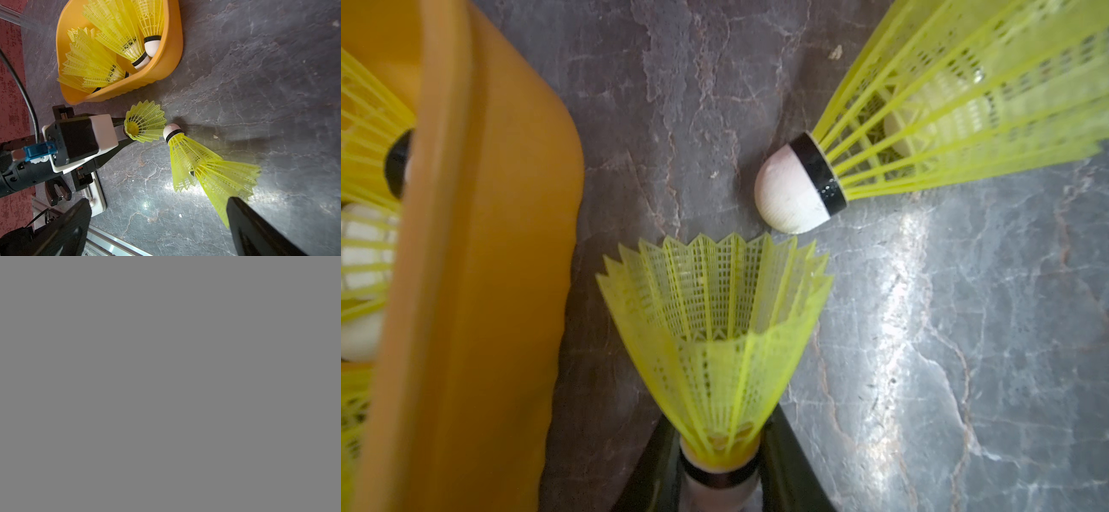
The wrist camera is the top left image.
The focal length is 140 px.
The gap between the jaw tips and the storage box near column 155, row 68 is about 5in.
